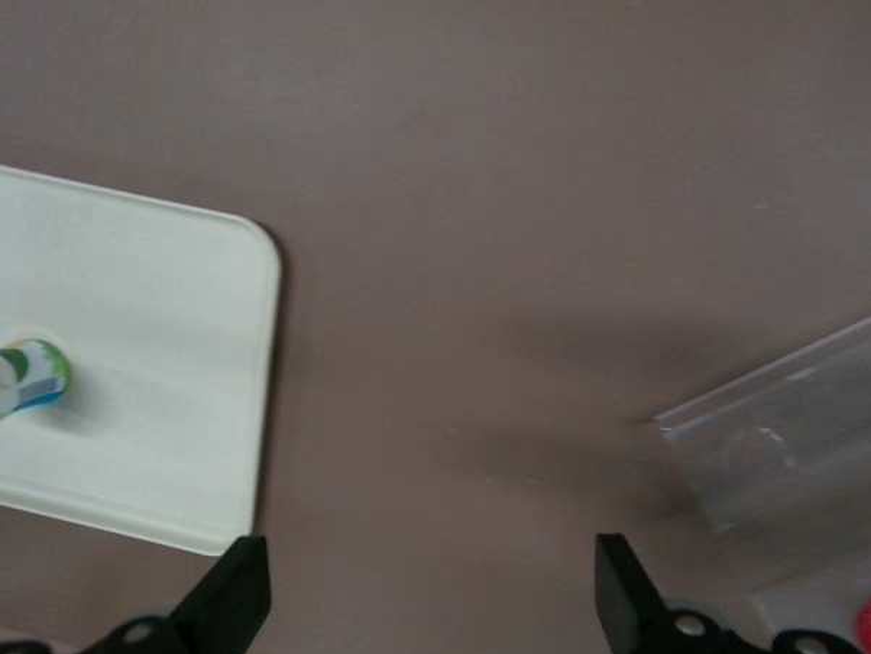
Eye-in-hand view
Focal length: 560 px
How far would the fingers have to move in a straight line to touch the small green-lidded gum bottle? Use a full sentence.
The gap from the gripper tips to the small green-lidded gum bottle is around 39.3 centimetres.
